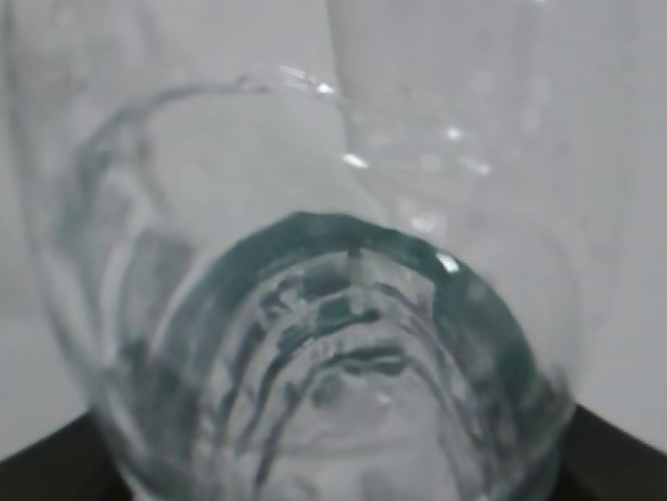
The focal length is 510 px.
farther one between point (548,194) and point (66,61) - Point (548,194).
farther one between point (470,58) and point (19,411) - Point (470,58).
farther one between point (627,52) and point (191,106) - Point (627,52).
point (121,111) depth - 273 mm.
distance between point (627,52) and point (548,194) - 118 mm.
